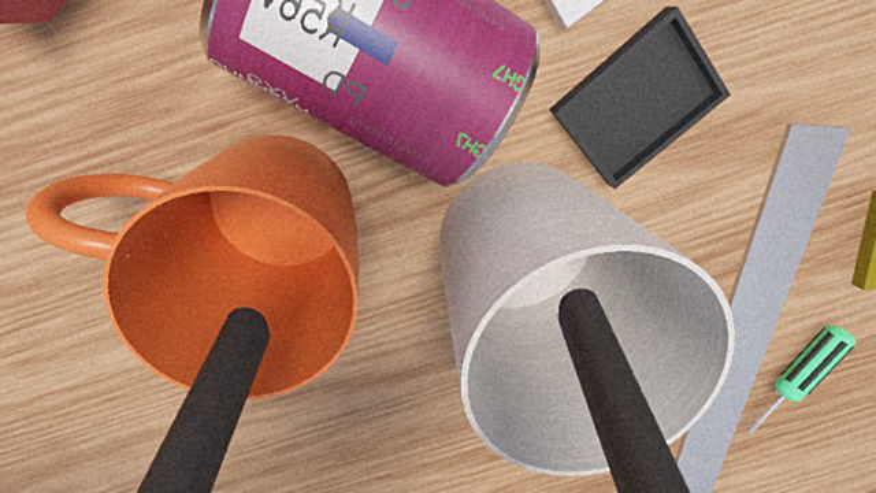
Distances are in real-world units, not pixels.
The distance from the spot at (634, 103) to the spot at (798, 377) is 8.5 inches.
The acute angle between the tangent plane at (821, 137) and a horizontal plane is 0°.
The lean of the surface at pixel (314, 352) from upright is 1°.
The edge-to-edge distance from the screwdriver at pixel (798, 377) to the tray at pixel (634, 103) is 6.9 inches.
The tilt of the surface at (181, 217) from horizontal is 86°.
